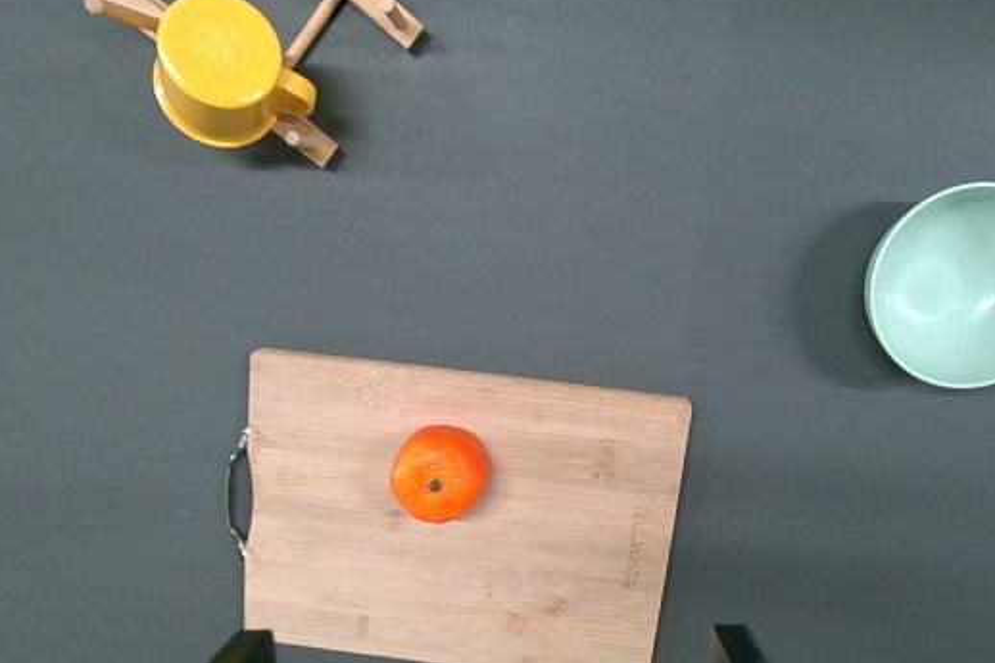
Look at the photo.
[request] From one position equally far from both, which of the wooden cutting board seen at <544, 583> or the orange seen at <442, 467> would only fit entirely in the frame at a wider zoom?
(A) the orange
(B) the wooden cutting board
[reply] (B) the wooden cutting board
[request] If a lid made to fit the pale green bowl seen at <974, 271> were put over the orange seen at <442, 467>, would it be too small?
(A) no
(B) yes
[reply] (A) no
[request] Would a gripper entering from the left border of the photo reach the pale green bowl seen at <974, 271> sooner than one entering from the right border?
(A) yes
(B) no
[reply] (B) no
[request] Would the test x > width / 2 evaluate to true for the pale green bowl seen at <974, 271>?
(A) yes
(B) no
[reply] (A) yes
